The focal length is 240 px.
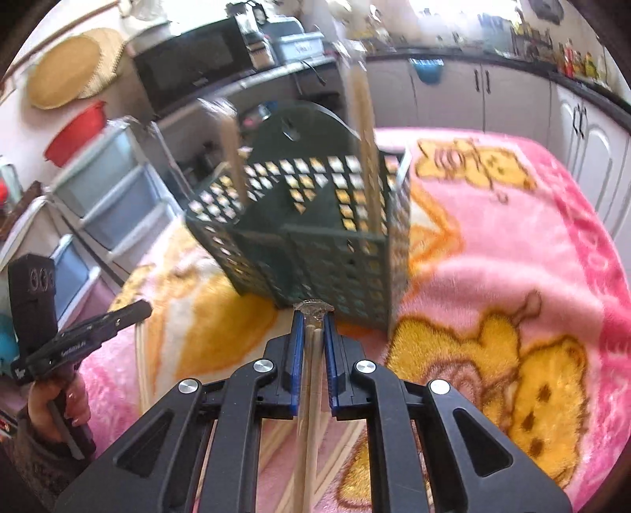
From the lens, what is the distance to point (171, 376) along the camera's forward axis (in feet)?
0.684

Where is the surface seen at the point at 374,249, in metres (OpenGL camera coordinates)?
(0.030, 0.005, -0.118)

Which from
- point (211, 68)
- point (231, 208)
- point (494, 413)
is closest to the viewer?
point (494, 413)

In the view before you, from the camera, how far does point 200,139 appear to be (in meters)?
1.023

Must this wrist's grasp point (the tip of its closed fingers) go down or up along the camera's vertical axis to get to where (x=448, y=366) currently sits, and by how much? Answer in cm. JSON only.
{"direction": "down", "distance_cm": 4.4}

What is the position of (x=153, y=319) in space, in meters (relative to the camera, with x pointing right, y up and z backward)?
(-0.223, -0.083, -0.278)

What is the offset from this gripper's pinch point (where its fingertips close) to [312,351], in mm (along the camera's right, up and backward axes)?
(-1, -8, 18)

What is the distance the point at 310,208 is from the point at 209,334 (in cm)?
17.7

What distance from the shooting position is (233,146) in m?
0.122

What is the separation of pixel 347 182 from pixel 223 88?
0.834 metres

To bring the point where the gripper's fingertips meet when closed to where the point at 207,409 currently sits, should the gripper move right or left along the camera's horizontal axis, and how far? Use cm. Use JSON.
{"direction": "left", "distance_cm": 3.5}

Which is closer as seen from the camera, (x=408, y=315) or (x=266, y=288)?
(x=408, y=315)

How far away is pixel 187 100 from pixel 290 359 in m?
0.870

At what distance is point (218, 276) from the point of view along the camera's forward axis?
293mm

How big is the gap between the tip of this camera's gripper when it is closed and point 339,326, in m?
0.078

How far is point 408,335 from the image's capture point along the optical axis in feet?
0.584

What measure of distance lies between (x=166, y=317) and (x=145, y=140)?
0.696 meters

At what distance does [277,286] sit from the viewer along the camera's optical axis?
0.692ft

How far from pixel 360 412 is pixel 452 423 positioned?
3.1 cm

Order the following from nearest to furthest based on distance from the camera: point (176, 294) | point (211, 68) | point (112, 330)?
1. point (112, 330)
2. point (176, 294)
3. point (211, 68)

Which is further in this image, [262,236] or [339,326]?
[339,326]

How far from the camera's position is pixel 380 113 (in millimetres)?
1278

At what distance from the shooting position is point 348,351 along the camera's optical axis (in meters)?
0.091

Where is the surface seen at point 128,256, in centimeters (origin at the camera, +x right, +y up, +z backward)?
(-63.3, 1.0, -65.3)

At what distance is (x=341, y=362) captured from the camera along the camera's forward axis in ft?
0.274

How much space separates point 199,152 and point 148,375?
1096 mm

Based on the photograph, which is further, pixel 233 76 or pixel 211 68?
pixel 233 76
